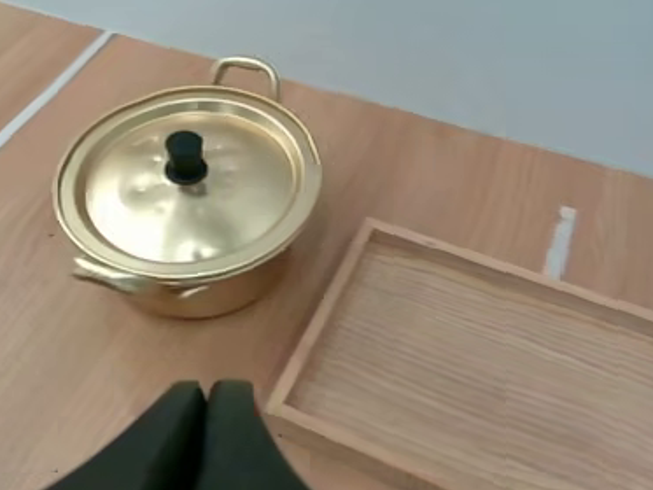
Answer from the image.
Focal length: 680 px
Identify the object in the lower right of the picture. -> It is an empty rectangular wooden tray.
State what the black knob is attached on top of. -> The pot's lid.
From the camera, how far is the black knob near (186, 156)? -> 0.401m
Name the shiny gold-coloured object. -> It is a metal cooking pot with a lid.
